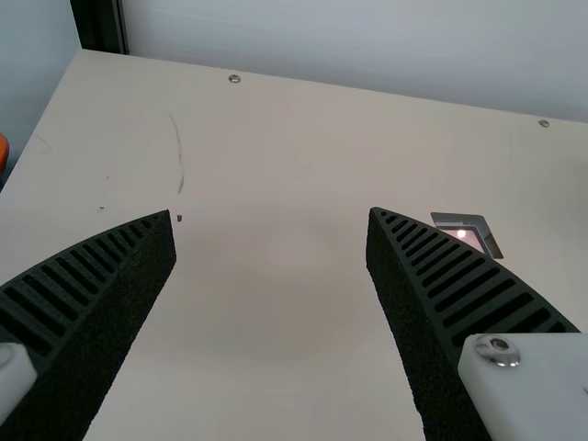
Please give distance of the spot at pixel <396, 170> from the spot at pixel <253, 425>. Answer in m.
0.268
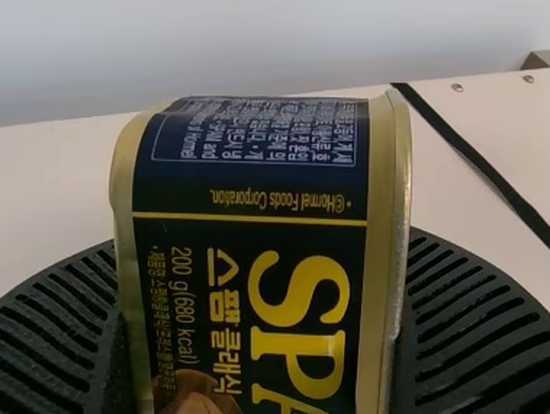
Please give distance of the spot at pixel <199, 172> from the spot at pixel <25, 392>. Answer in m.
0.042
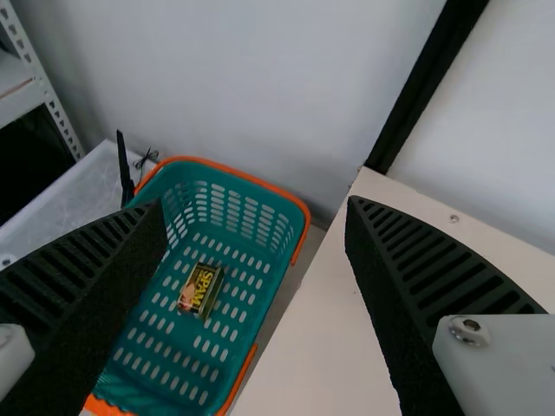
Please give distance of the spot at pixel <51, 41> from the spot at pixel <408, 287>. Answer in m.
1.076
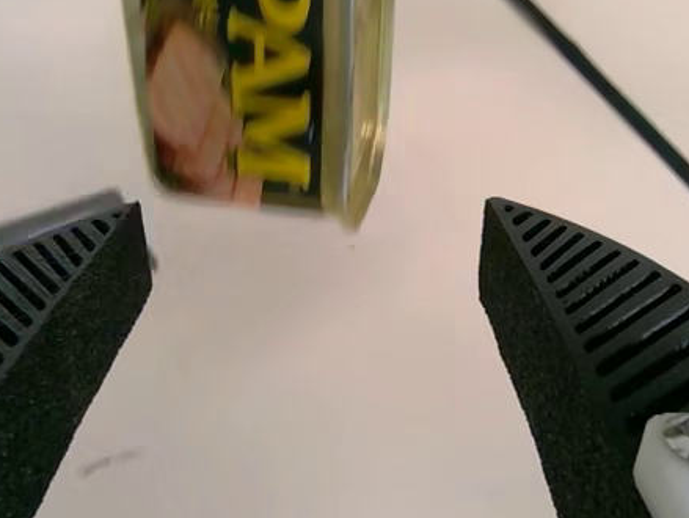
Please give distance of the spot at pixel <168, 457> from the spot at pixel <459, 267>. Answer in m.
0.172
